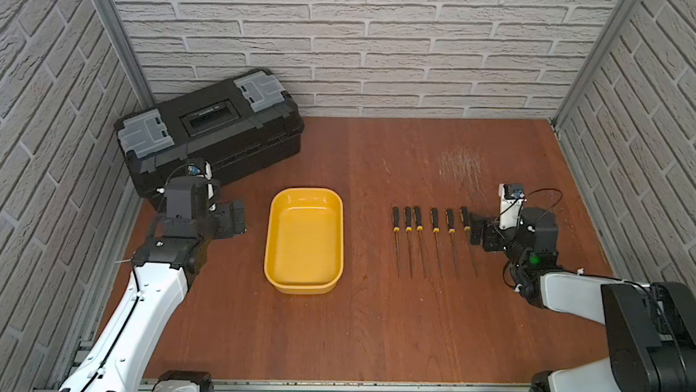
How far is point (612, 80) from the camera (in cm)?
105.2
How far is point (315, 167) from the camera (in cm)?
112.6
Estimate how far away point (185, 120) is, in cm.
98.0
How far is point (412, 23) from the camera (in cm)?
103.8
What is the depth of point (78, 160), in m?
0.898
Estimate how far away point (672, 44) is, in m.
0.855
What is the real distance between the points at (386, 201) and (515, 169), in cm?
36.2
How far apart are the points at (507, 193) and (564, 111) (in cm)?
53.6
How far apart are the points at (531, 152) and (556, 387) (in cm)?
67.4
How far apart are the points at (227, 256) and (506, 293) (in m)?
0.619
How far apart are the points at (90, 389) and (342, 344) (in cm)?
51.6
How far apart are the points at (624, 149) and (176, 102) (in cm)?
106.7
